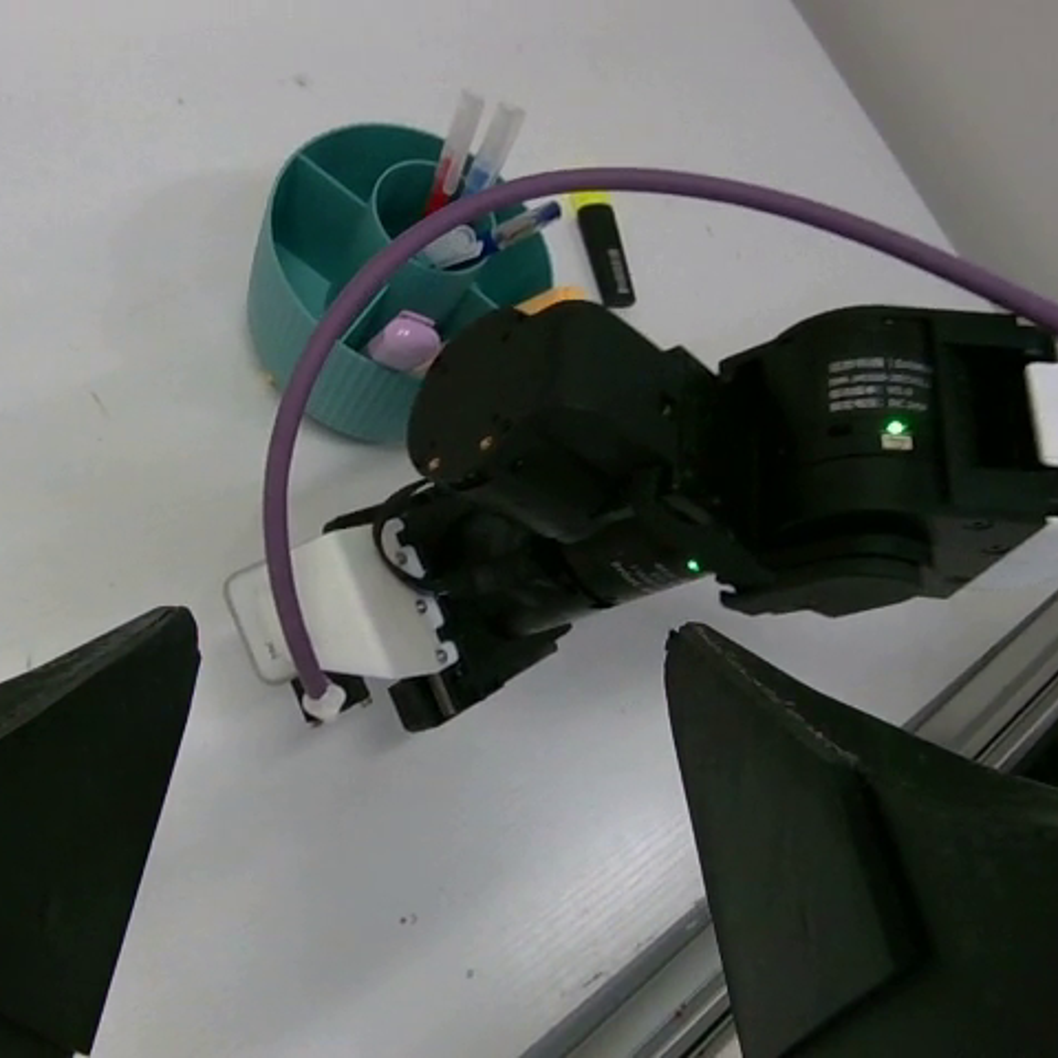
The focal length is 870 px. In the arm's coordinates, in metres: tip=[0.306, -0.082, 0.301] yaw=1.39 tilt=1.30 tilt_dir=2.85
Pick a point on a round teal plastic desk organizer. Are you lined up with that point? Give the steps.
Round teal plastic desk organizer: at (351, 192)
Spot straight below the gripper: (222, 794)
Gap right in the image ≈ 0.018 m
Gap up in the image ≈ 0.271 m
Image right, in the arm's axes = (cos(yaw), sin(yaw)) = (cos(1.39), sin(1.39)) = (0.180, 0.984)
Image up, in the arm's axes = (-sin(yaw), cos(yaw)) = (-0.984, 0.180)
Move = gap right × image right + gap up × image up = 0.018 × (0.180, 0.984) + 0.271 × (-0.984, 0.180) = (-0.263, 0.066) m
New position = tip + move = (0.306, -0.082) + (-0.263, 0.066) = (0.043, -0.016) m
Distance to move = √((-0.263)² + 0.066²) = 0.271 m
Lined up (within 0.02 m)? 0.271 ≥ 0.02, so no
